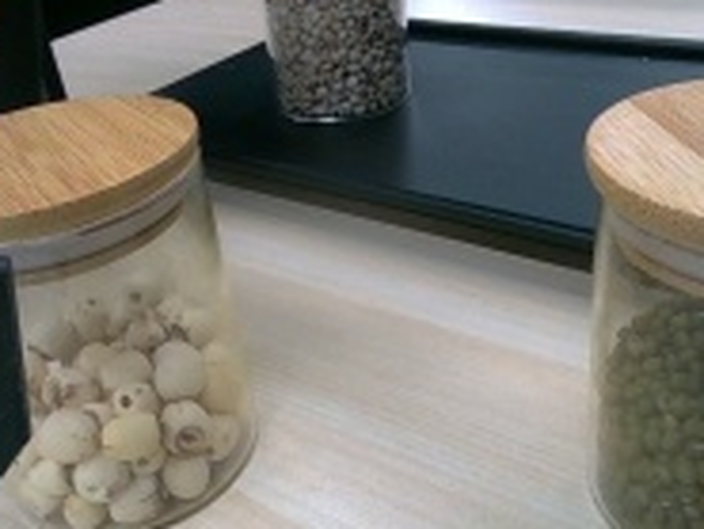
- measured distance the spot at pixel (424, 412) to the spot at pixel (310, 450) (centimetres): 3.3
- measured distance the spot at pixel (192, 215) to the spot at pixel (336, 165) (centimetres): 16.9
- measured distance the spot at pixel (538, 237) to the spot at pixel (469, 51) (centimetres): 21.6
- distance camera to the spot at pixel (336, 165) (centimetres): 35.4
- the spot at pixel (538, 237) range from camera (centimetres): 29.1
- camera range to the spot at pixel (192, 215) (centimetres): 19.1
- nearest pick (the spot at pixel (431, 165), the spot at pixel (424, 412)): spot at pixel (424, 412)
